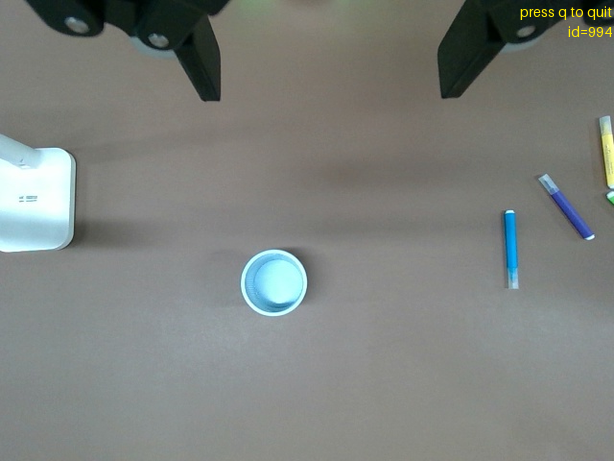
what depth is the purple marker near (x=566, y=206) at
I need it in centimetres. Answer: The purple marker near (x=566, y=206) sits about 62.9 centimetres away.
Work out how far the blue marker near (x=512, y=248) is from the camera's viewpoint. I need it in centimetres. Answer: The blue marker near (x=512, y=248) sits about 61.3 centimetres away.
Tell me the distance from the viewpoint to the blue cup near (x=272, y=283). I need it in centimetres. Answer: Looks like 58.4 centimetres.
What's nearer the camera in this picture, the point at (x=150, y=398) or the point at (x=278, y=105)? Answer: The point at (x=150, y=398) is nearer the lens.
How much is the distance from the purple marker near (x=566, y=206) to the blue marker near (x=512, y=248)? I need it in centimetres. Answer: approx 12.5 centimetres
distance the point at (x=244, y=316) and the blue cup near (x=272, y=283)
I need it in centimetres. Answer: That's roughly 7.0 centimetres.
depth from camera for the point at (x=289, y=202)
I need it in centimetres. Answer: The depth is 62.1 centimetres.
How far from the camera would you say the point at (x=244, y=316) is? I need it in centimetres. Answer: It's roughly 58.8 centimetres from the lens.
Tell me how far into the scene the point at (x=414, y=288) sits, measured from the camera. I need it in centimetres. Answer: Close to 60.6 centimetres.
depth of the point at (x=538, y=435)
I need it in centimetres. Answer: It's about 57.7 centimetres away.
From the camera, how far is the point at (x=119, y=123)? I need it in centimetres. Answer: The depth is 63.0 centimetres.
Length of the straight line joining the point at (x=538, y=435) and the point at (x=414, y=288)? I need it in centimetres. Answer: Straight line: 29.5 centimetres.
